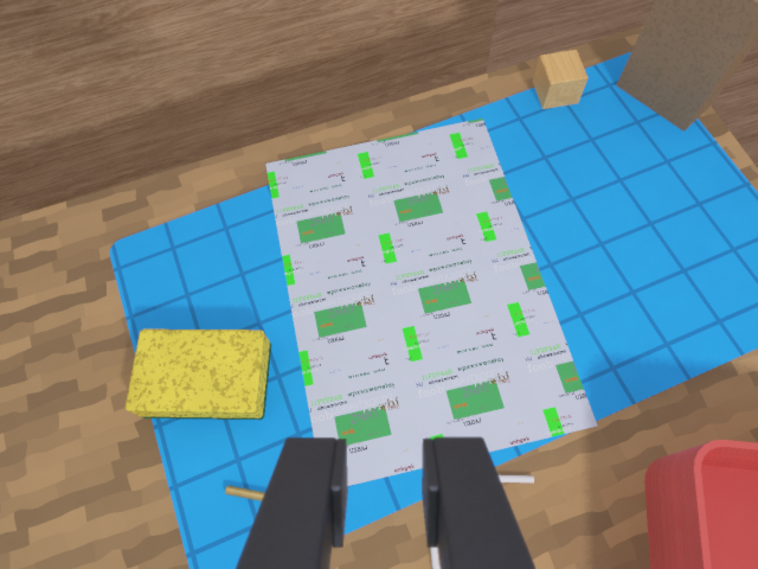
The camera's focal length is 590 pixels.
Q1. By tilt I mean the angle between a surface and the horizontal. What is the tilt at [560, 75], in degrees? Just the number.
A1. 2

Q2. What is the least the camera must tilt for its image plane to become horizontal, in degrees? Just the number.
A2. 24

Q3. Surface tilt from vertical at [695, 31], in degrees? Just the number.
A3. 0

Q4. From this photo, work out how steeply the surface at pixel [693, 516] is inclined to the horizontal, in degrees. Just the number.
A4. 89

